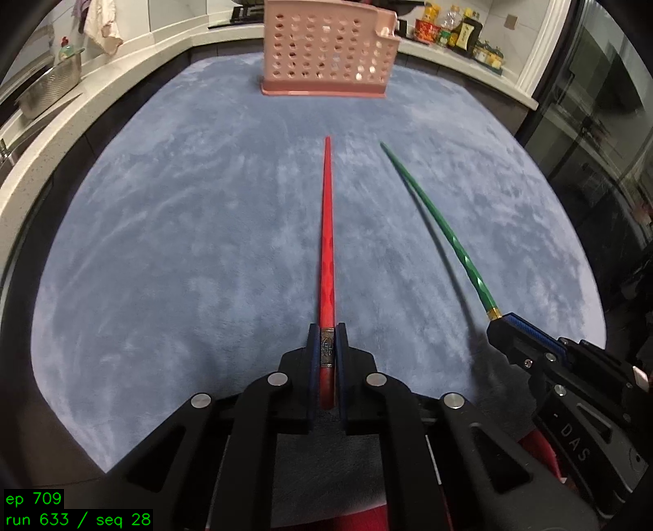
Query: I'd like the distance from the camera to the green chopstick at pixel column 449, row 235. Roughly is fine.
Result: Depth: 18 cm.
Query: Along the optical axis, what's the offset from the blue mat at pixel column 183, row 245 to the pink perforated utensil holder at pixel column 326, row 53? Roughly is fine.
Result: The gap is 8 cm.
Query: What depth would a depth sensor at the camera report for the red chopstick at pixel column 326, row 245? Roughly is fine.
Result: About 16 cm.
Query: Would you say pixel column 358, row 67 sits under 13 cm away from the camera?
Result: No.
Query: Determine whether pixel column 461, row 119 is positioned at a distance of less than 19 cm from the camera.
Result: No.
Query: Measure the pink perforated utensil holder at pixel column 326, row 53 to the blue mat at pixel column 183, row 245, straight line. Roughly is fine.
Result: Estimated: 29 cm.
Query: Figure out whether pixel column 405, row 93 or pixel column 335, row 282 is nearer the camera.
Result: The closer one is pixel column 335, row 282.
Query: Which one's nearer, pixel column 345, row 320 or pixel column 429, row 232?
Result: Going with pixel column 345, row 320.
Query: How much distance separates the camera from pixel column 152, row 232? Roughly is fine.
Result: 16 cm, roughly.
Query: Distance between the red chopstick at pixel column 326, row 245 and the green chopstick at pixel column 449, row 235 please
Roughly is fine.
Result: Approximately 10 cm.
